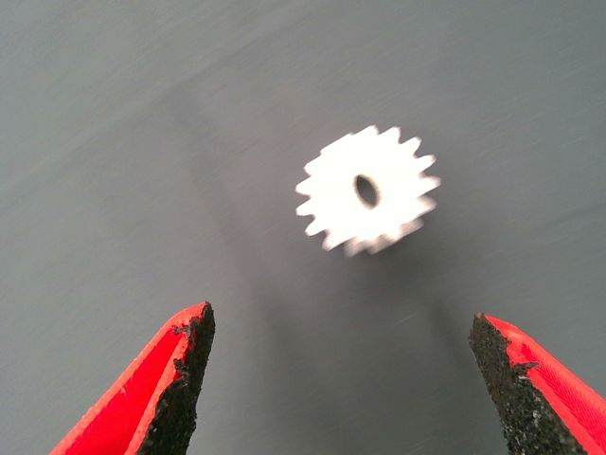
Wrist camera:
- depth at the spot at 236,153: 156mm
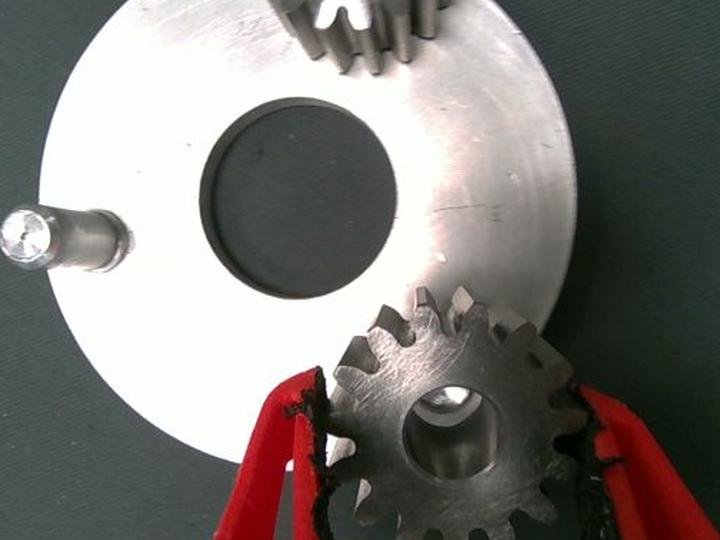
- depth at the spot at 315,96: 135mm
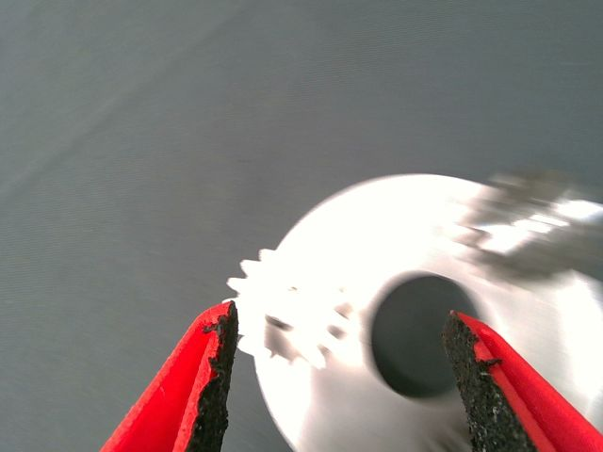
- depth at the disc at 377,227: 153mm
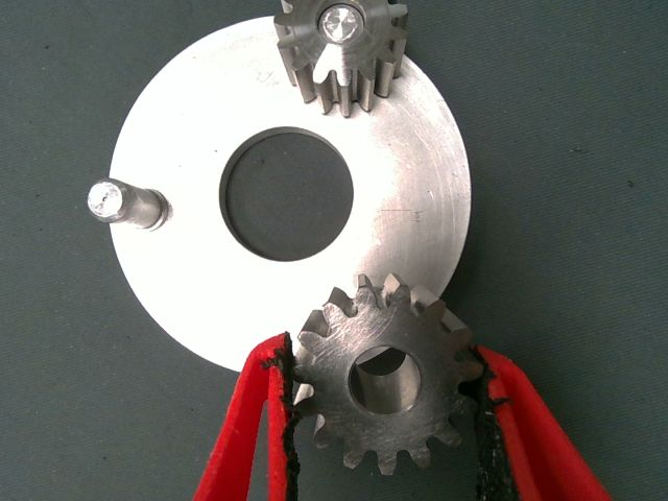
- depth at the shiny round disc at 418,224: 146mm
